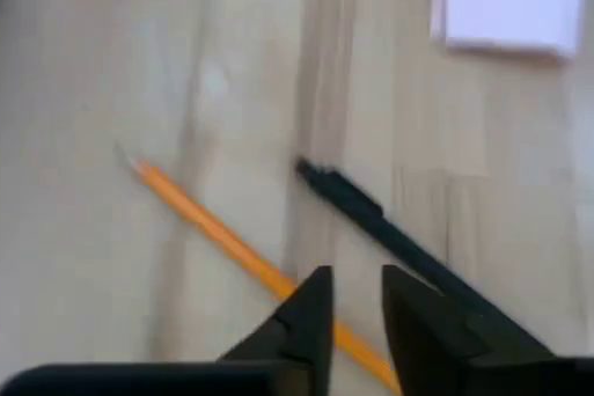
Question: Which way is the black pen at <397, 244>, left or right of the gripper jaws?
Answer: Right.

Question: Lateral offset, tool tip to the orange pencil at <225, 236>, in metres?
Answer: Left 0.048 metres.

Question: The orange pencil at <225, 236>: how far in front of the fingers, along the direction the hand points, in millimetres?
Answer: 43 millimetres.

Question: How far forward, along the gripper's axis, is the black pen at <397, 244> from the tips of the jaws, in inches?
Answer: 2.0 inches.

